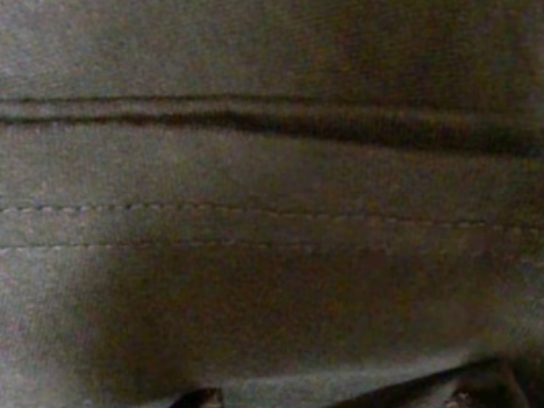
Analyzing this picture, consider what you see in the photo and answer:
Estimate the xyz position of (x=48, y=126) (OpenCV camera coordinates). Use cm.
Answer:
(-3.1, -1.1, 7.9)

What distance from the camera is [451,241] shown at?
0.275ft

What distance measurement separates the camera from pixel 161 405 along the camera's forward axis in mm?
93

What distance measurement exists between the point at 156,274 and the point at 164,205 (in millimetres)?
12

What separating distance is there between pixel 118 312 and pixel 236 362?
0.02 m

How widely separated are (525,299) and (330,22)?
54mm

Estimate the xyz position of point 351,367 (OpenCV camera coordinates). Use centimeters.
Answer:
(1.3, 2.8, 8.7)

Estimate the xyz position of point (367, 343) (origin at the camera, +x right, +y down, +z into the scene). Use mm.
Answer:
(16, 23, 87)

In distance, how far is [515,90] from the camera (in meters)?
0.07

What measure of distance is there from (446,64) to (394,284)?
0.117ft

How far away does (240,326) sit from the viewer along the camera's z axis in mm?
88

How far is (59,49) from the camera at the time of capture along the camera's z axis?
0.252 ft

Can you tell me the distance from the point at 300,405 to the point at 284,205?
0.125 feet

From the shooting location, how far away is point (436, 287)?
0.280ft

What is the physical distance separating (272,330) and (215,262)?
15 millimetres

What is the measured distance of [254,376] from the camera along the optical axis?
0.296ft

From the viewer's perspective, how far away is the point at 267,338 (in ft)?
0.29

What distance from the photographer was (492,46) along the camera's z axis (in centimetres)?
7.4
